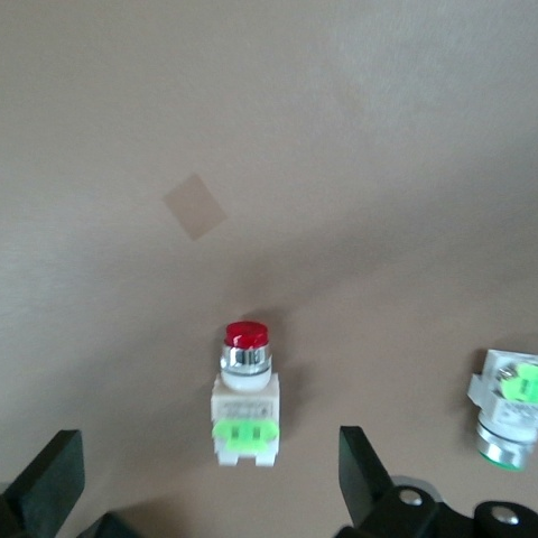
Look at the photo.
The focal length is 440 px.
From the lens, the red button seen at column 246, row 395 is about 9.3 inches away.
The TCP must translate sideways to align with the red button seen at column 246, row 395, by 0.5 inches right.
